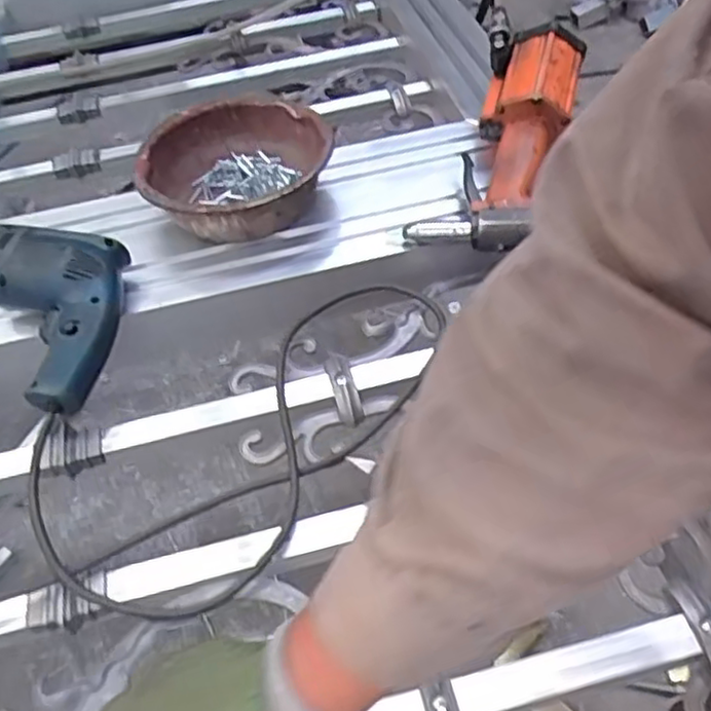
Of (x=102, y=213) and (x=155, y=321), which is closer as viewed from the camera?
(x=155, y=321)

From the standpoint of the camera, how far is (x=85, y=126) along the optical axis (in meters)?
1.047

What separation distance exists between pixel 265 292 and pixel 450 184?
23.0cm

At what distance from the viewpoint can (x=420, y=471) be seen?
12.53 inches

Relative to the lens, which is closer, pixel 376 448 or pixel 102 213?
pixel 376 448

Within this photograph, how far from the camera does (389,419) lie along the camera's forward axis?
0.606m

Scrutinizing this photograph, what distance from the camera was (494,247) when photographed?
0.680 meters

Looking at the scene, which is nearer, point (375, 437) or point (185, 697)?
point (185, 697)

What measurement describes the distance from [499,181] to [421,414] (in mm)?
441

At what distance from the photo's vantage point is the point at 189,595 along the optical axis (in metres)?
0.508

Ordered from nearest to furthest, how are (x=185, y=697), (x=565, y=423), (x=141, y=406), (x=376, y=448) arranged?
(x=565, y=423), (x=185, y=697), (x=376, y=448), (x=141, y=406)

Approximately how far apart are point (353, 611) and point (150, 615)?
0.748 ft

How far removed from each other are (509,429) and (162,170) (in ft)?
1.903

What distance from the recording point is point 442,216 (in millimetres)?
737

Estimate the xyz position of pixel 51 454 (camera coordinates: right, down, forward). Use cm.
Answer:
(-25.2, 8.2, 59.8)

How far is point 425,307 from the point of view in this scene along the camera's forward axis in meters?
0.694

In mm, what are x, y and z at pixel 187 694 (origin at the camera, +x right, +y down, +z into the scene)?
(-84, 168, 358)

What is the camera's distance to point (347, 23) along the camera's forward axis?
108.9 cm

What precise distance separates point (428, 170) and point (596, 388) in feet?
1.804

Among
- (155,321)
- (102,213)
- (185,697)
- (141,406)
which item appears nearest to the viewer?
(185,697)

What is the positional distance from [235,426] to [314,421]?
0.068m

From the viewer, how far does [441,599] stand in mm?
315

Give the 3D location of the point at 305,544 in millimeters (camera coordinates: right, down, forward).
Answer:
(-37, 140, 534)
